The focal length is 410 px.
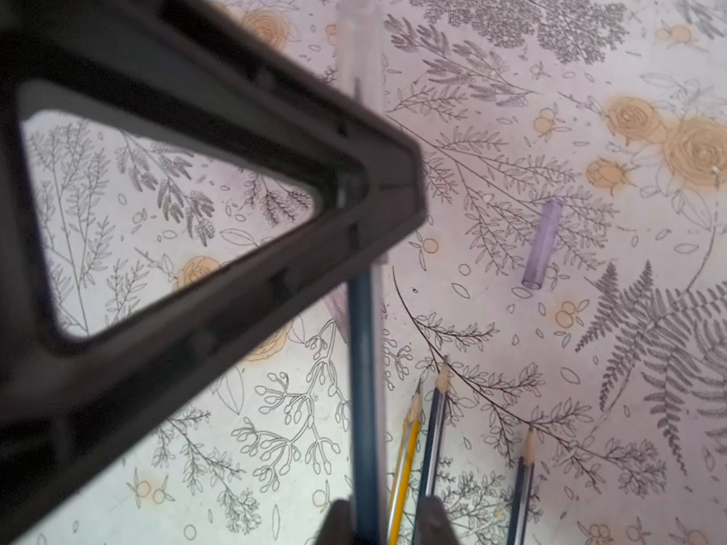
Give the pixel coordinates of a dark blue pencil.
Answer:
(367, 377)

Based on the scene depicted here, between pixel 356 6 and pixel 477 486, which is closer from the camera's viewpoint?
pixel 477 486

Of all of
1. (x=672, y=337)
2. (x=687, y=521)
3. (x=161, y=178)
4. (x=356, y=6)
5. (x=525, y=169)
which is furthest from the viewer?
(x=356, y=6)

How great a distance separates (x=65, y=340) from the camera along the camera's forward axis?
4.5 cm

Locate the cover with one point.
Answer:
[358, 44]

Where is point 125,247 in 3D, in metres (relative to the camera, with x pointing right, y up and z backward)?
(-0.137, 0.013, -0.246)

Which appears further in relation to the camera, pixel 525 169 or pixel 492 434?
pixel 525 169

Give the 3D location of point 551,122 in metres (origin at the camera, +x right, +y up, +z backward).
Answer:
(0.112, 0.082, -0.242)

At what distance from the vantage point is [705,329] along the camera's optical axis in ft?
0.647

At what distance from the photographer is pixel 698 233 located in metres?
0.213

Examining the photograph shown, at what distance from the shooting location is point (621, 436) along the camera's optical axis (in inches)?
7.33

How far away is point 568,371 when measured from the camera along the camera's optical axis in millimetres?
198

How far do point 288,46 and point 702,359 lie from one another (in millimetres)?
294

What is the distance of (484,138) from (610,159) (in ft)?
0.238

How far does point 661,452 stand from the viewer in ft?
0.598

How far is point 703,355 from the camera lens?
0.194 metres

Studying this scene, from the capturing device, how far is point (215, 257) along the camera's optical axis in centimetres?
23.7

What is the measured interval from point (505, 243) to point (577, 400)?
0.273ft

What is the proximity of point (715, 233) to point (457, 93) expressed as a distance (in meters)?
0.161
